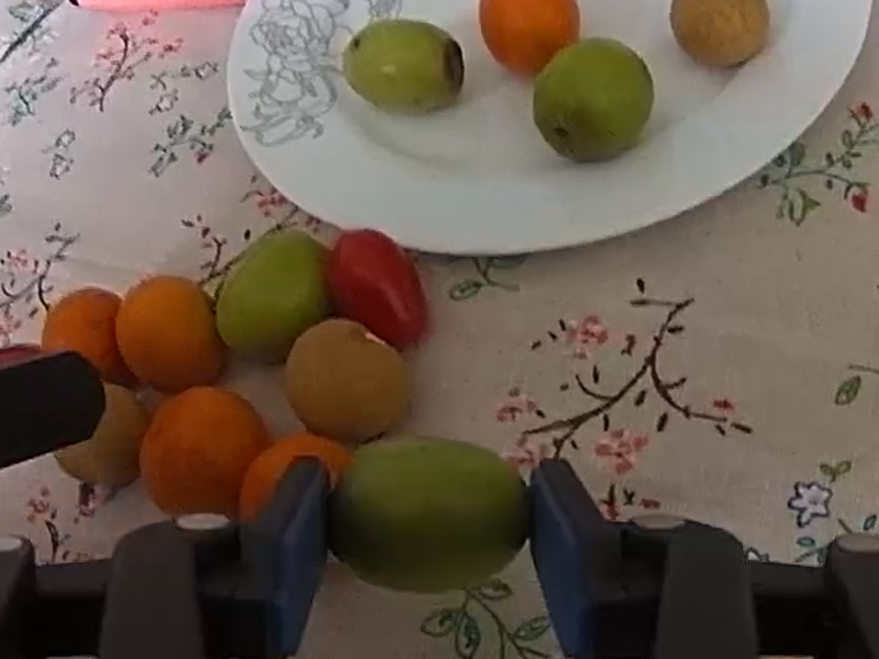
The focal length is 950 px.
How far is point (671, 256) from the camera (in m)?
0.23
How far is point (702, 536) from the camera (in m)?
0.09
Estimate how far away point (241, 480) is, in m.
0.21
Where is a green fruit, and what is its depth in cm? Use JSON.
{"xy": [429, 513], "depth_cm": 12.9}
